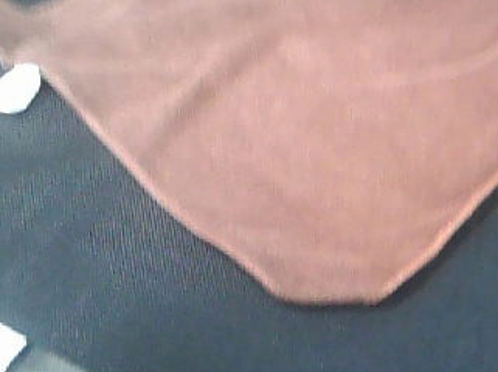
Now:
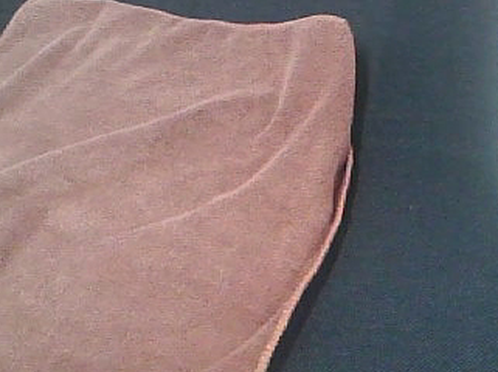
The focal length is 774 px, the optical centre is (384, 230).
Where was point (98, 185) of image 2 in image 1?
[331, 27]
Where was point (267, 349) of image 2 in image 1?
[446, 230]
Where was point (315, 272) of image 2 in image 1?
out of view
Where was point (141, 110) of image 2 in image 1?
out of view
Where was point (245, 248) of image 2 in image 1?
[451, 128]
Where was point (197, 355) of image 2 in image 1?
[381, 215]
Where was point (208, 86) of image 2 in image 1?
out of view
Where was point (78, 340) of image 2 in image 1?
[280, 166]
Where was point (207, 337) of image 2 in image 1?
[394, 200]
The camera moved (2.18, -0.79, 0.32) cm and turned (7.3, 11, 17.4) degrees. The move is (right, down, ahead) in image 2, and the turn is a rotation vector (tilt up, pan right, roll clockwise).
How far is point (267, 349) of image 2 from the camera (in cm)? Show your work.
Match in image 1: (446, 230)
Lens distortion: small
Corrected for the turn = (446, 230) rotated by (-7.3, -11, -17.4) degrees = (311, 332)
Shift in x = 311 − 267 = 44 px
Pixels from centre = 311 − 384 = -73 px
Depth = (focal length × move right − pixels from centre × move ahead) ÷ shift = (774 × 2.18 − (-73) × 0.32) ÷ 44 = (1687.32 − (-23.36)) ÷ 44 = 1710.68 ÷ 44 = 38.9 cm
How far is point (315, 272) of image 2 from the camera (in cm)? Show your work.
Match in image 1: out of view, so can't triangulate
Estimated depth ≈ 42.5 cm
